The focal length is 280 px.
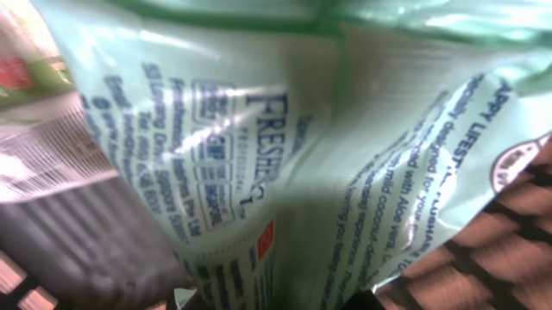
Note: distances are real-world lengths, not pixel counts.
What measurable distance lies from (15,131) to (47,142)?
1.2 cm

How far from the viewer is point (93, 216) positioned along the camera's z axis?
0.629ft

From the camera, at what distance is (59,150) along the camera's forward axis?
138 millimetres

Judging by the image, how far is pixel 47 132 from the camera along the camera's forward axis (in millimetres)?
133

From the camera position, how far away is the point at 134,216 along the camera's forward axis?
19.5cm

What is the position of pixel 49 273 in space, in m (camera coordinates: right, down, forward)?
(-0.162, 0.084, 0.197)

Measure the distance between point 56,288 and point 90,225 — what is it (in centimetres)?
5.6

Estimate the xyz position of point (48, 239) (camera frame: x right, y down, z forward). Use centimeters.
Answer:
(-15.9, 5.9, 19.3)

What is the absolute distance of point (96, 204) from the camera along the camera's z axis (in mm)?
189

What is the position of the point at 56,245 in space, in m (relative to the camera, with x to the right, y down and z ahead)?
(-0.156, 0.064, 0.196)

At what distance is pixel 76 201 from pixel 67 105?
0.279 feet

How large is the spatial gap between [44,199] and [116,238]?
52 mm

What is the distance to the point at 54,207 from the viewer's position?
0.187m

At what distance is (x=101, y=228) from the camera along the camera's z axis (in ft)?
0.641

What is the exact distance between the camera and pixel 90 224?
0.635ft

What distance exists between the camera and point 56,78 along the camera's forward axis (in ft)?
0.422
